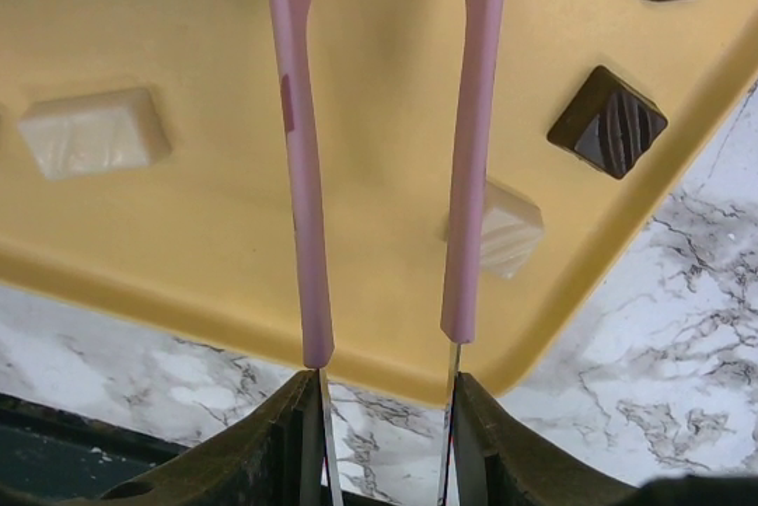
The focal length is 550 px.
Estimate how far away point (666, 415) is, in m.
0.28
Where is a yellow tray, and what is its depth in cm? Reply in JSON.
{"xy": [177, 245], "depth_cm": 19.5}
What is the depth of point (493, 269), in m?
0.20
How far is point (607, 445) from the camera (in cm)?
28.6
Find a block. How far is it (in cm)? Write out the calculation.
Pixel: (97, 133)
Endpoints: (88, 96), (98, 172)
Span in the image = √((98 - 88)² + (172 - 96)²) = 77 px
Real span ≈ 2.1 cm
Depth = focal length × real span / span in the image = 550 × 2.1 / 77 = 15.0 cm
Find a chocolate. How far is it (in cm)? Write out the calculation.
Pixel: (610, 125)
Endpoints: (571, 100), (642, 152)
Span in the image = √((642 - 571)² + (152 - 100)²) = 88 px
Real span ≈ 2.8 cm
Depth = focal length × real span / span in the image = 550 × 2.8 / 88 = 17.5 cm
